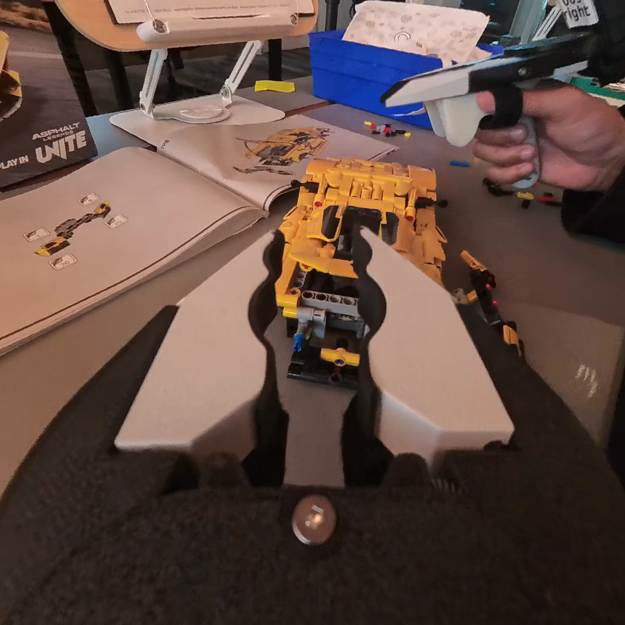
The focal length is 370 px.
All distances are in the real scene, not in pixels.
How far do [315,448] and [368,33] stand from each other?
0.705 meters

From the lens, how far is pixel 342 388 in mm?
223

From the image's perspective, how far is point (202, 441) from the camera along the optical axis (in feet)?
0.221

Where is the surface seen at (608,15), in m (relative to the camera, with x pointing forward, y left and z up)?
(0.236, -0.220, 0.221)

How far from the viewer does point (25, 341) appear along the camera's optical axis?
0.236 m

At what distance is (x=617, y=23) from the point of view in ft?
0.786

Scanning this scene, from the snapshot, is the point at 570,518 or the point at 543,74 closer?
the point at 570,518

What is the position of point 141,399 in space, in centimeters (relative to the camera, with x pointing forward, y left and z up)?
(7.4, 3.3, -1.6)

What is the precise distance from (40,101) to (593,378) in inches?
20.84

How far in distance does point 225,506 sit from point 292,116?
60.7 centimetres

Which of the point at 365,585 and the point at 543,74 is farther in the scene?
the point at 543,74

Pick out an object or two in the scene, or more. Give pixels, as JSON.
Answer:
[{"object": "yellow car model", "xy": [363, 221]}]

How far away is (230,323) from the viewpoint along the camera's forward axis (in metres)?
0.090

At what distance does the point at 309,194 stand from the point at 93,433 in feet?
0.787

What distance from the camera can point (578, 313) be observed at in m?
0.272

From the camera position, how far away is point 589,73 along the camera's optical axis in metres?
0.274

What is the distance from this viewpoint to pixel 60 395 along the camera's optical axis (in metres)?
0.215
